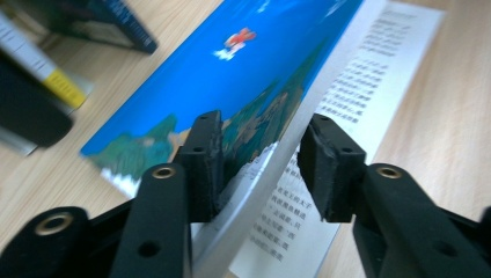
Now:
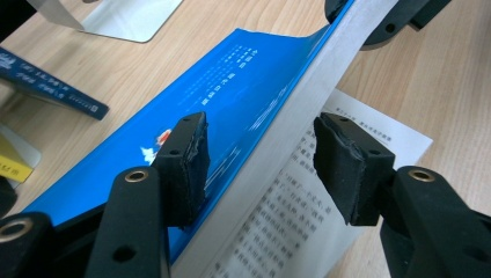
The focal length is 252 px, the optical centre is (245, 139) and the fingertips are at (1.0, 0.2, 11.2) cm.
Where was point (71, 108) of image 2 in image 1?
[124, 40]
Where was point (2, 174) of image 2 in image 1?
[62, 96]
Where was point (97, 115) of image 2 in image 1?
[149, 49]
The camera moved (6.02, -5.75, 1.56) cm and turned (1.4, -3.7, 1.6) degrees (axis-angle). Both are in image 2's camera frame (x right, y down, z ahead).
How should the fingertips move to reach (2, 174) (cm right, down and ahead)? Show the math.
In image 1: (62, 96)
Lens distortion: small
Without the rotation = (62, 96) rotated by (-1.4, 3.7, -1.6) degrees = (85, 109)
Disparity in x = 85 − 2 = 83 px
Pixels from centre = 85 − 245 = -160 px
Depth = (focal length × move right − pixels from centre × move ahead) ÷ disparity = (252 × 6.02 − (-160) × 1.56) ÷ 83 = (1517.04 − (-249.6)) ÷ 83 = 1766.64 ÷ 83 = 21.3 cm
Right of the camera ≈ -20.7 cm
Down from the camera ≈ 3.0 cm
Offset = (right, down, depth) − fingertips = (-20.7, 3.0, 21.3) − (1.0, 0.2, 11.2) = (-21.7, 2.8, 10.1) cm
Between the fingers? no
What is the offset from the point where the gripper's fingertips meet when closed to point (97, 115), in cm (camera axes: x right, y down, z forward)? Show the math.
In image 1: (149, 49)
Lens distortion: small
Without the rotation = (149, 49) rotated by (-1.4, 3.7, -1.6) degrees = (166, 60)
Disparity in x = 166 − 97 = 69 px
Pixels from centre = 166 − 245 = -79 px
Depth = (focal length × move right − pixels from centre × move ahead) ÷ disparity = (252 × 6.02 − (-79) × 1.56) ÷ 69 = (1517.04 − (-123.24)) ÷ 69 = 1640.28 ÷ 69 = 23.8 cm
Right of the camera = (x − centre x) × depth ÷ focal length = (97 − 245) × 23.8 ÷ 252 = -14.0 cm
Down from the camera = (y − centre y) × depth ÷ focal length = (115 − 139) × 23.8 ÷ 252 = -2.3 cm
Offset = (right, down, depth) − fingertips = (-14.0, -2.3, 23.8) − (1.0, 0.2, 11.2) = (-15.0, -2.5, 12.6) cm
Between the fingers? no
